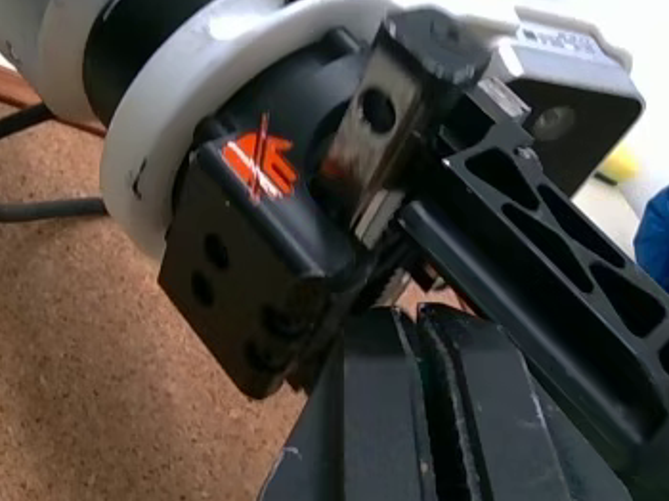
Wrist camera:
**Length of the straight line joining the surface at (398,169) and the surface at (215,94)? I need it in cm. Answer in JSON.**
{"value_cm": 3.3}

**Length of the straight line joining the surface at (16,58) and the surface at (289,205)? I need it in cm. Answer in JSON.**
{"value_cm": 7.2}

**Length of the straight line joining the surface at (199,215) and the surface at (253,127)? I need it in cm. Answer in JSON.**
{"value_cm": 1.5}

**Given 6 centimetres, is the surface at (215,94) nearer the camera than that? Answer in JSON.**
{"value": false}

**Estimate depth: the surface at (199,215). I need it in cm. Answer in JSON.**
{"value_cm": 11.3}

**Is the surface at (16,58) less than 34 centimetres out from the lens? Answer in JSON.**
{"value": true}

**Please verify whether the lens is less than 6 centimetres from the surface at (398,169). Answer in JSON.**
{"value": false}

